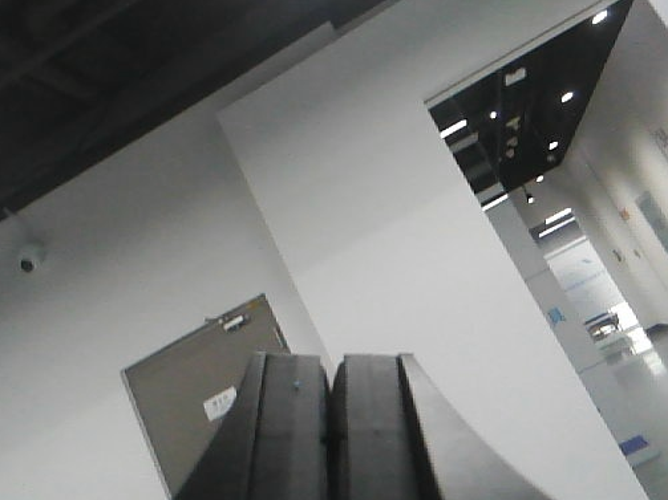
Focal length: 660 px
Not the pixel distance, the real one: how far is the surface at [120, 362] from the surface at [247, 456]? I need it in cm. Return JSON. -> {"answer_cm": 395}
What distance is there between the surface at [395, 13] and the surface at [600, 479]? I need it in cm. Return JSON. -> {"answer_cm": 241}
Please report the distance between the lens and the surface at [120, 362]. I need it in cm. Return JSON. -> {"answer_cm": 380}
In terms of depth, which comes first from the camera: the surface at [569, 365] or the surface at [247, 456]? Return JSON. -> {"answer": "surface at [247, 456]"}
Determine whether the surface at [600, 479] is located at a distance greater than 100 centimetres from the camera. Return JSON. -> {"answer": true}
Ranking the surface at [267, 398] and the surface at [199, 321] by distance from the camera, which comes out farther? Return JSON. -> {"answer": "surface at [199, 321]"}
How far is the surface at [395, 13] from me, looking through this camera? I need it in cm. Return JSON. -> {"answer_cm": 335}
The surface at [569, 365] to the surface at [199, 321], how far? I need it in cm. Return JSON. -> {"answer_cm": 196}
